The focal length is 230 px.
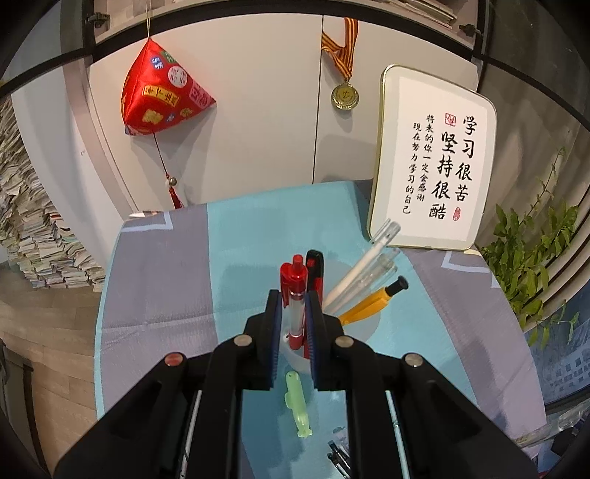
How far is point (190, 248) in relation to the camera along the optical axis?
11.24 inches

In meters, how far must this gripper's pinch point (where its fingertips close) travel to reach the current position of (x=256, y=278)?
0.139

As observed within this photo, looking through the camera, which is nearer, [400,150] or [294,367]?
[294,367]

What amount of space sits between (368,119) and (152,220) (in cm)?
53.5

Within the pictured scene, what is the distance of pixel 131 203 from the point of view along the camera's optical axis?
51.3cm

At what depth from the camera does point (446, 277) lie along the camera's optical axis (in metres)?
0.261

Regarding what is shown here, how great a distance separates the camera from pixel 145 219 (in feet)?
1.047

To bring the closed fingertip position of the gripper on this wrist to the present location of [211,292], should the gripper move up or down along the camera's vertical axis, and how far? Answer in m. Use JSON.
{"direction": "down", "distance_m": 0.025}

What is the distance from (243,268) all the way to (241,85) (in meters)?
0.376

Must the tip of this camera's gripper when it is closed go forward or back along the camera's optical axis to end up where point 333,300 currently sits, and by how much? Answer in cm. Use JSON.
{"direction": "forward", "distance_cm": 2.1}

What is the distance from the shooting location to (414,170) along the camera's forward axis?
247mm

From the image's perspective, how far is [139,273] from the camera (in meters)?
0.254

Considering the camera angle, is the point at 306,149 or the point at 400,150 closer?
the point at 400,150

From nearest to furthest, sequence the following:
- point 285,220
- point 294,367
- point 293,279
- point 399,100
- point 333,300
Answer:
1. point 293,279
2. point 333,300
3. point 294,367
4. point 399,100
5. point 285,220

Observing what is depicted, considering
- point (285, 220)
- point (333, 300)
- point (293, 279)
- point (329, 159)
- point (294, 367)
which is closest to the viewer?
point (293, 279)

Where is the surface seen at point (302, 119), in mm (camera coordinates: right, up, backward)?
(15, 282, -473)

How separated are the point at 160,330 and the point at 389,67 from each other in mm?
406

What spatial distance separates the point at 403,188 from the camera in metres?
0.258

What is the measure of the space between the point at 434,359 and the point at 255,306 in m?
0.213

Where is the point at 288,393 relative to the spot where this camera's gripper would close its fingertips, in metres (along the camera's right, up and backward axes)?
(-0.007, -0.106, -0.043)

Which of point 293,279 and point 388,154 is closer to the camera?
point 293,279

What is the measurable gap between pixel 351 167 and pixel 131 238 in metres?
0.567

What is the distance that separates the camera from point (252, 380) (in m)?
0.065

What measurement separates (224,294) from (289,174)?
42.1 centimetres

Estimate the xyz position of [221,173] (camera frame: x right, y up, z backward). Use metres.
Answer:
(-0.189, 0.170, -0.534)

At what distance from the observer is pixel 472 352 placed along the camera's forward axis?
0.190m

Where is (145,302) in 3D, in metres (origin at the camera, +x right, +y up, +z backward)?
(-0.188, -0.077, -0.228)
